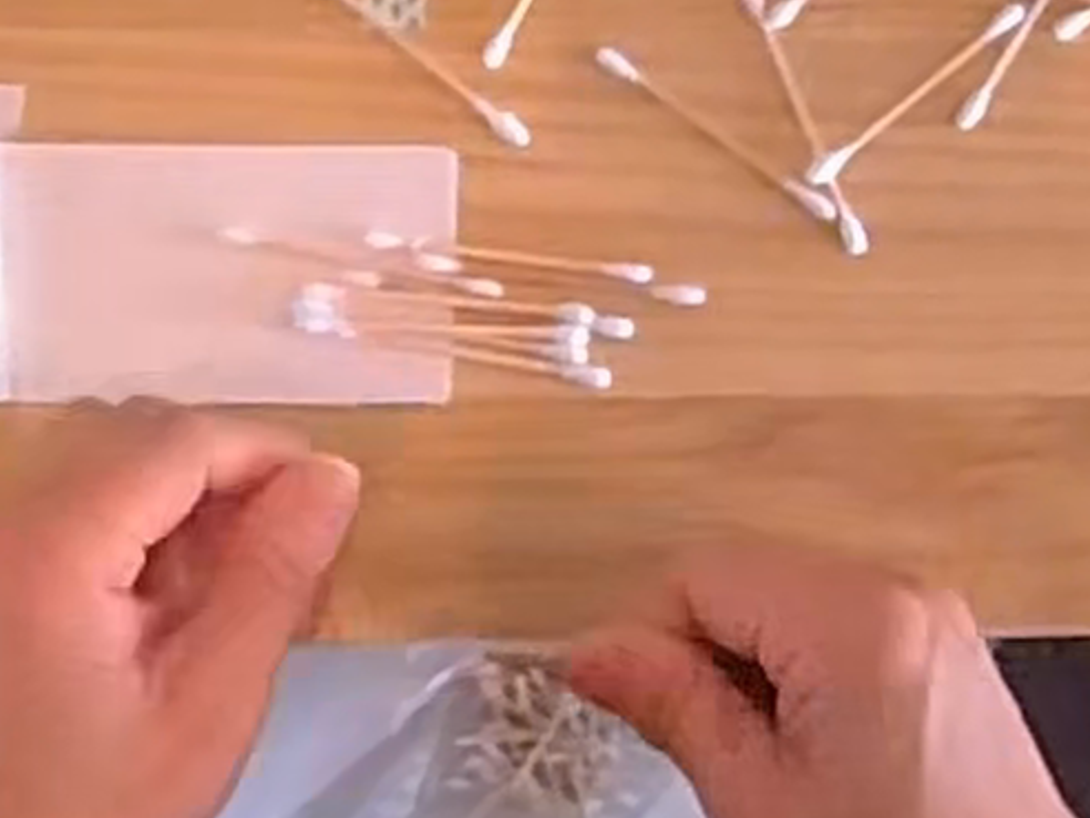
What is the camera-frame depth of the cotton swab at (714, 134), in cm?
46.5
